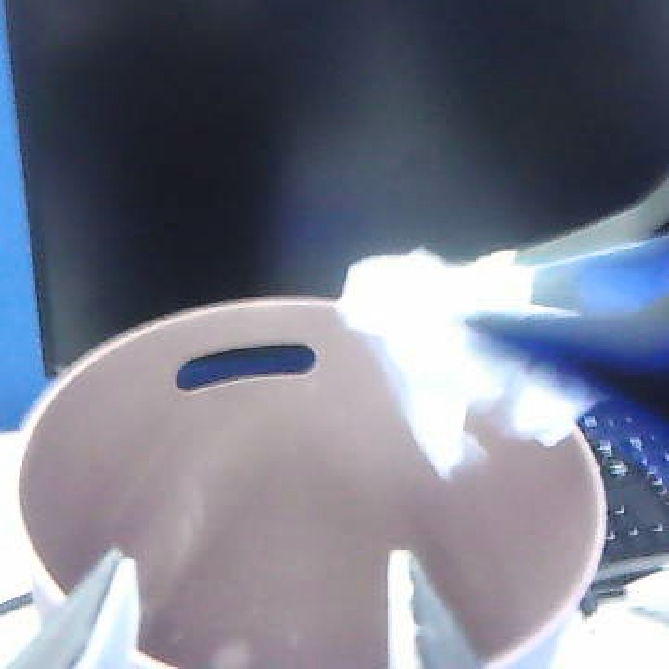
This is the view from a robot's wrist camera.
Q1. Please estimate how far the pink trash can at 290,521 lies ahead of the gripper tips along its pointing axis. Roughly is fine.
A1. Still 0.22 m.

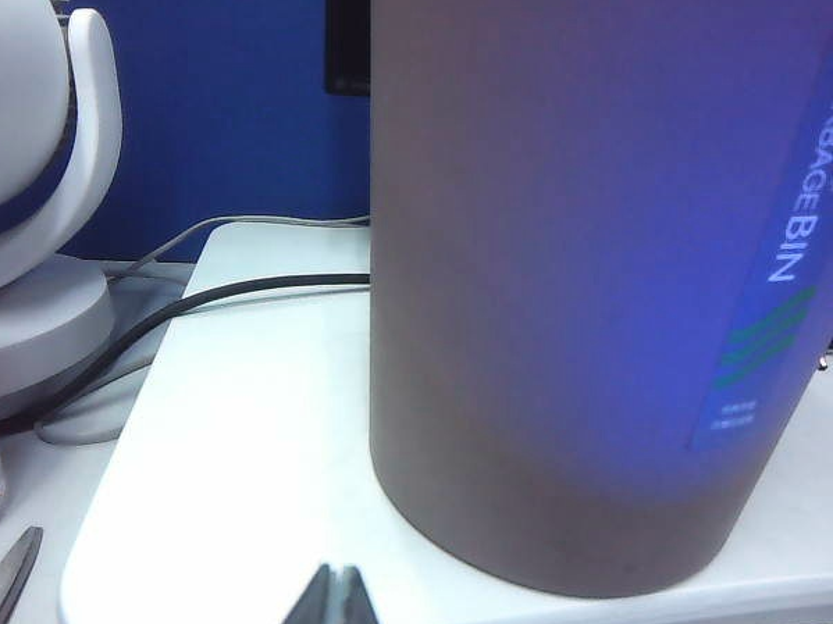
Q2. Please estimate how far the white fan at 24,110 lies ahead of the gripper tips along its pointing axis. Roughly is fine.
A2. Still 0.28 m.

